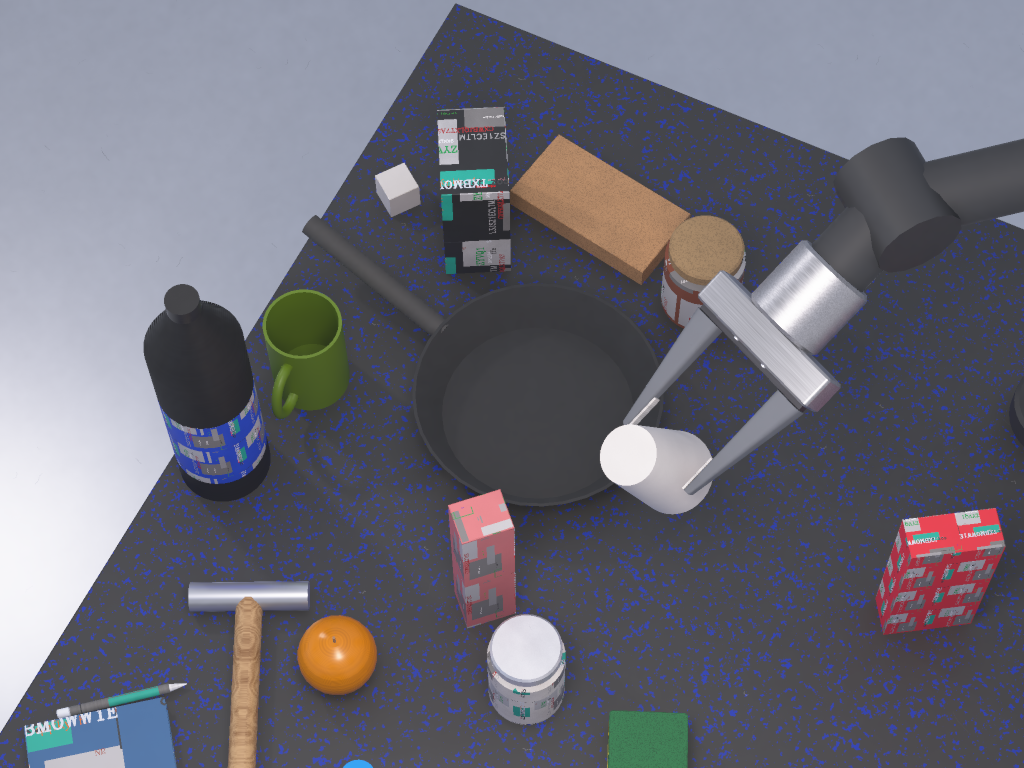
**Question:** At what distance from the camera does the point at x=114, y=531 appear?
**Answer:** Maybe 2.92 meters.

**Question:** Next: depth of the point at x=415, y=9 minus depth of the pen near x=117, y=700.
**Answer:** The gap is 1.20 meters.

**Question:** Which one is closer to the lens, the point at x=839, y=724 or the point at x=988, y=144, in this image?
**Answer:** The point at x=839, y=724 is nearer the lens.

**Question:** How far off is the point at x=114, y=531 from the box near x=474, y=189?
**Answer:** Straight line: 0.95 meters.

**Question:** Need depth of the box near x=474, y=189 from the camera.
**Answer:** Looks like 2.19 meters.

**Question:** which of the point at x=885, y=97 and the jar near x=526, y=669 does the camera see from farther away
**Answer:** Farther: the point at x=885, y=97

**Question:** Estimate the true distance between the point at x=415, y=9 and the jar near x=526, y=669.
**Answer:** Best guess: 1.52 meters.

